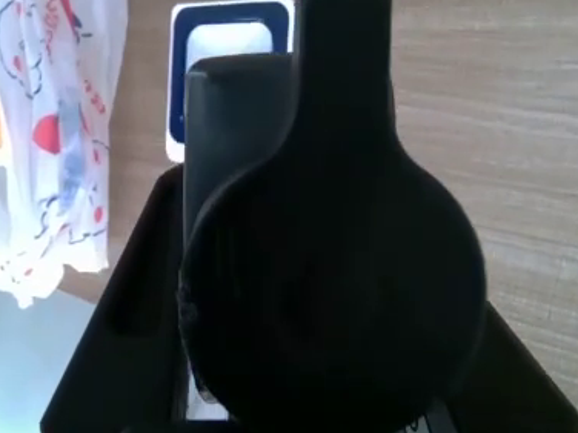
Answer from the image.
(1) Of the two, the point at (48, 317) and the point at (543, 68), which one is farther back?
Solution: Seen from the camera, of the point at (48, 317) and the point at (543, 68) the further one is the point at (48, 317).
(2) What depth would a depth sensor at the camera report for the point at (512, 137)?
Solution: From where the picture was taken, the point at (512, 137) is about 29.3 centimetres away.
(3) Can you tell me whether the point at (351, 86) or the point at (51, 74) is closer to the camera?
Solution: In the comparison between the point at (351, 86) and the point at (51, 74), the closer to the camera is the point at (351, 86).
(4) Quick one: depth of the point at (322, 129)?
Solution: The point at (322, 129) lies at roughly 6.4 centimetres from the camera.
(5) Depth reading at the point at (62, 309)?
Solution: The point at (62, 309) appears at a camera distance of 142.1 centimetres.
